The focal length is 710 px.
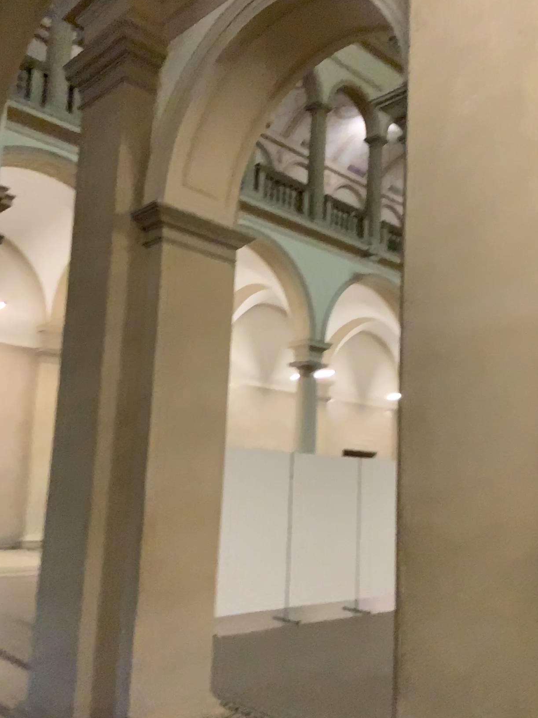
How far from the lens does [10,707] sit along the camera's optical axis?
4073 millimetres

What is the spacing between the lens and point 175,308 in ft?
14.0

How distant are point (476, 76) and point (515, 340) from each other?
3.09 feet

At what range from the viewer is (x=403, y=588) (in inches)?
91.2

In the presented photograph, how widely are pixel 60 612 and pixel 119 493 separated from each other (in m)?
0.71

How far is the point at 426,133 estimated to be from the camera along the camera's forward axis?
2.55 m

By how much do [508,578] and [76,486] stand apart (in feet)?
8.59

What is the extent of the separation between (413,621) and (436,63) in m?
1.94

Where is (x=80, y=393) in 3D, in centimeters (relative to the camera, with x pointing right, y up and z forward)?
(-109, -20, 410)

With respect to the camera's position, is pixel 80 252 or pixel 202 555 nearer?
pixel 202 555

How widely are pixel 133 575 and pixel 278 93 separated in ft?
9.77

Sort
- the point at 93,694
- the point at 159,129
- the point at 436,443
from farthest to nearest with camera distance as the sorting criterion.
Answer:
the point at 159,129, the point at 93,694, the point at 436,443

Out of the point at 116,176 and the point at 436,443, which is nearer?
the point at 436,443

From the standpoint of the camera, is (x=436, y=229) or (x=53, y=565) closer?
(x=436, y=229)

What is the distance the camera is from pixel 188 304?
430 cm

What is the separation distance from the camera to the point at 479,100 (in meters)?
2.41

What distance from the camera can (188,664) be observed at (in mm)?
4040

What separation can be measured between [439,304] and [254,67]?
2.43 m

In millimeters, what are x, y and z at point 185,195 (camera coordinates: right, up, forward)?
(-505, 986, 4324)

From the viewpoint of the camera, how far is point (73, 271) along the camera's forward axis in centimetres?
443

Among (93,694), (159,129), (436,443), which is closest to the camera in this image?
(436,443)

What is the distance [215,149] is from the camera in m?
4.39

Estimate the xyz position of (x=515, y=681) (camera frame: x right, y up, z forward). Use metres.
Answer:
(0.71, -0.93, 2.01)
